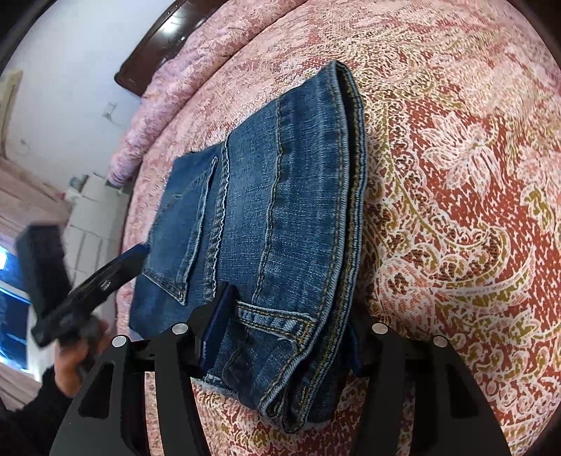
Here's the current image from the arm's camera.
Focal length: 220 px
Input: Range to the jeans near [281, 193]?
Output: 107 millimetres
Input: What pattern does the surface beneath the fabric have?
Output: reddish speckles on cream
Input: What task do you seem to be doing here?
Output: handling or folding clothes
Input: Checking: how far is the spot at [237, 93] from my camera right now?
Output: 307 millimetres
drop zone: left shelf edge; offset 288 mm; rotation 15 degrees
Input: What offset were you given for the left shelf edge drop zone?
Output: The offset given is 288 mm.
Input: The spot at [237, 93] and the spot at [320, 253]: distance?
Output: 343 millimetres
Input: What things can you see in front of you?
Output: I can see a folded piece of dark blue denim, a speckled reddish and cream surface under it, and black gripper fingers.
